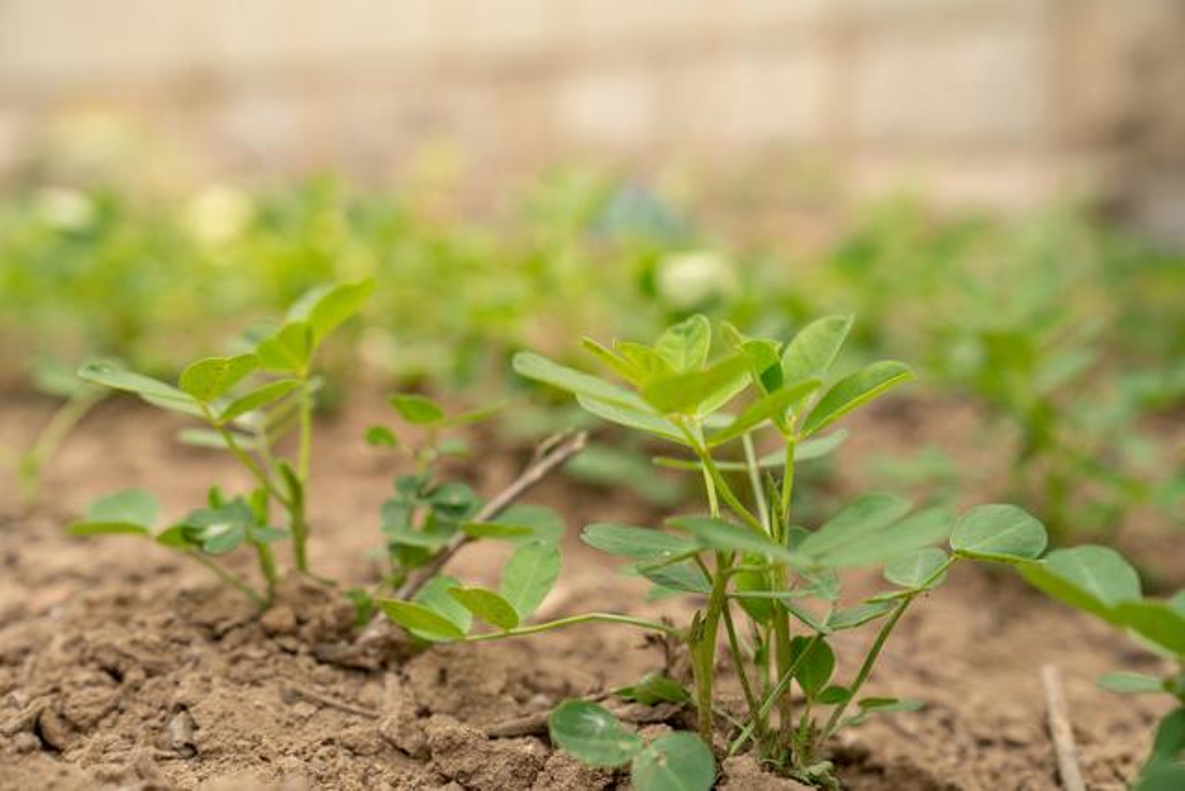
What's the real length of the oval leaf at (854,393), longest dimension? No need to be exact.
Approx. 0.03 m.
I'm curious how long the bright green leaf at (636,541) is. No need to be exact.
Approx. 0.03 m.
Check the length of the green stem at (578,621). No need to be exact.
Approx. 0.05 m.
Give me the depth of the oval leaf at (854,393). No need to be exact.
Approx. 0.48 m.
